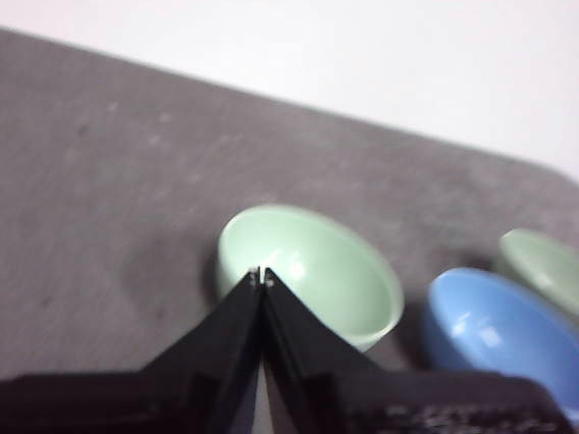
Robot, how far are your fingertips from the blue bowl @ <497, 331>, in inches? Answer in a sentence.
The Euclidean distance from the gripper fingertips to the blue bowl @ <497, 331> is 14.8 in.
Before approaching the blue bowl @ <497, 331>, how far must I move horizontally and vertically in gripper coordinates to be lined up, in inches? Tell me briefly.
Go 8.5 in right and 7.7 in down.
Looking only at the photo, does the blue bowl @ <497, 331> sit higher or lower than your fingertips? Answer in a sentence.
In the photo, the blue bowl @ <497, 331> appears lower than the fingertips.
